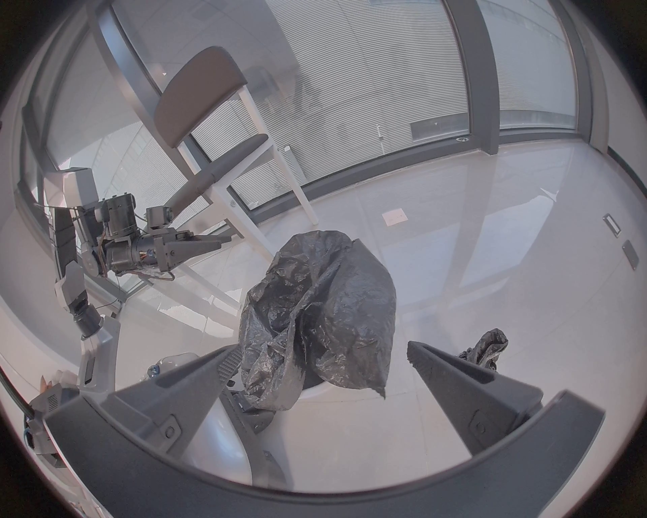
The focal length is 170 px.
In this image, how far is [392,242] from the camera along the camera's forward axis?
21.51 inches

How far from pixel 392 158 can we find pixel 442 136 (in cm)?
32.9

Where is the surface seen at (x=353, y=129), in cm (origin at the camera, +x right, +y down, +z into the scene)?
(15.2, -63.2, 73.4)

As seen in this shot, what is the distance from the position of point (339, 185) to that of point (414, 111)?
0.551 meters

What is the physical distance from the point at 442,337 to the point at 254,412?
437 mm

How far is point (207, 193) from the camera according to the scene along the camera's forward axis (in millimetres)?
265

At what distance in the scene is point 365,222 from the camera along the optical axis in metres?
0.662

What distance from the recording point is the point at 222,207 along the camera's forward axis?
29.3cm

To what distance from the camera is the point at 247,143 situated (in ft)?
1.239

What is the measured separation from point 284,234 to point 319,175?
1.281 ft

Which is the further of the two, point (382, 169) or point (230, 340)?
point (382, 169)

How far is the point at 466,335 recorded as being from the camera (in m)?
0.298

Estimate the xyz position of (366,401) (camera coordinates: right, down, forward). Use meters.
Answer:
(0.097, 0.310, 0.308)

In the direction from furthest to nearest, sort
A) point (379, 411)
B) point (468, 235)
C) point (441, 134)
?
point (441, 134), point (468, 235), point (379, 411)

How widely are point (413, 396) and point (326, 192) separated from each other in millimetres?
926

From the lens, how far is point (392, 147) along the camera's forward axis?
2.596 ft

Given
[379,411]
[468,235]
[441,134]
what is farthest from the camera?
[441,134]

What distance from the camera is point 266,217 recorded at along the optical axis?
1.005 metres

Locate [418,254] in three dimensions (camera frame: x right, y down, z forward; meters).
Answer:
(0.284, -0.014, 0.480)

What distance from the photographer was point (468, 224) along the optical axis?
0.454 metres

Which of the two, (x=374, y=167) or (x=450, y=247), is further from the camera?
(x=374, y=167)

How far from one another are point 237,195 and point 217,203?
30.43 inches

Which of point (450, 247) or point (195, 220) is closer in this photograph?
point (195, 220)
